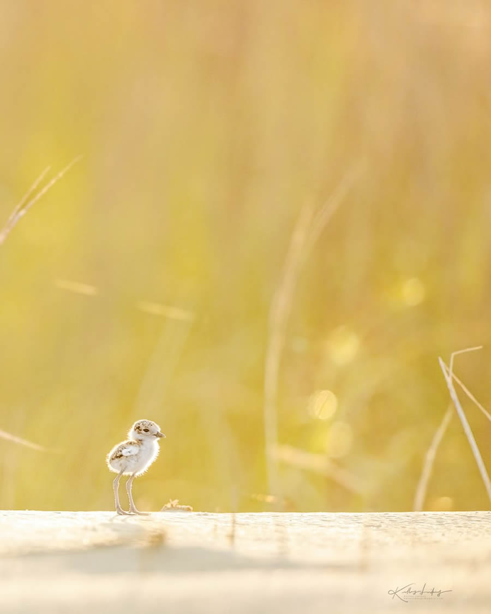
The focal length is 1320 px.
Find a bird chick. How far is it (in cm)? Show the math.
Pixel: (133, 459)
Opposite edges: (117, 511), (147, 420)
Span in pixels = √((147 − 117)² + (511 − 420)²) = 96 px
Physical span ≈ 8.2 cm
Distance = focal length × physical span / span in pixels = 1320 × 8.2 / 96 = 112.7 cm
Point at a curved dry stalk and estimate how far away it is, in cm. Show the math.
Pixel: (431, 462)
Opposite edges: (413, 511), (450, 403)
Span in pixels = √((450 − 413)² + (511 − 403)²) = 114 px
Physical span ≈ 9.6 cm
Distance = focal length × physical span / span in pixels = 1320 × 9.6 / 114 = 111.2 cm
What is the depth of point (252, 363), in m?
1.633
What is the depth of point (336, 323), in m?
1.647
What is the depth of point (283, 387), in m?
1.642
